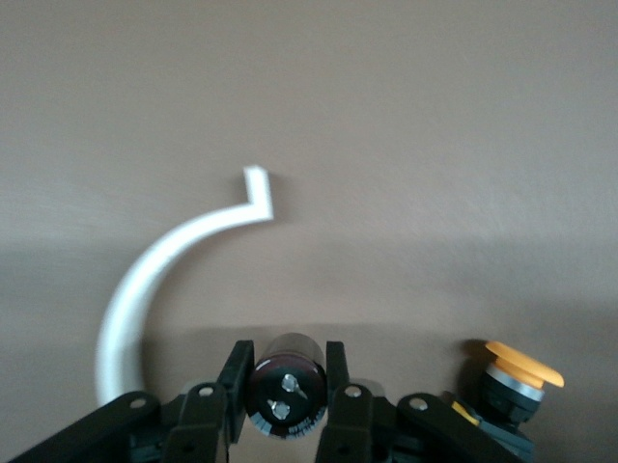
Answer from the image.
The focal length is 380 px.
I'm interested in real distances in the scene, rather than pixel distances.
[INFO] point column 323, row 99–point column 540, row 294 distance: 168 mm
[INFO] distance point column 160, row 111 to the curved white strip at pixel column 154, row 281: 91 mm
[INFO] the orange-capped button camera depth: 188 mm
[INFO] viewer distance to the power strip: no power strip in view
